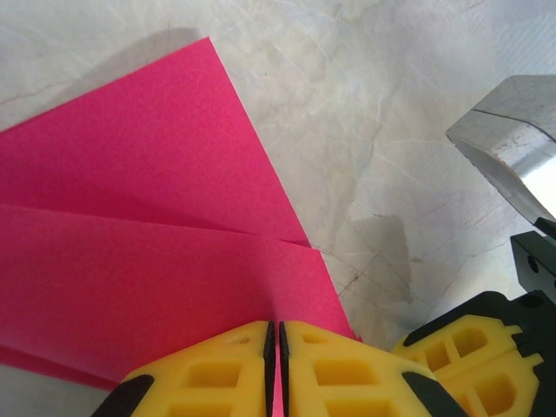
Input: Tell me the end-effector-frame translation to the paper at <105, 295>. Give it in meters. A rough figure will do.
Output: 0.03 m to the left, 0.03 m up and 0.01 m back from the fingertips.
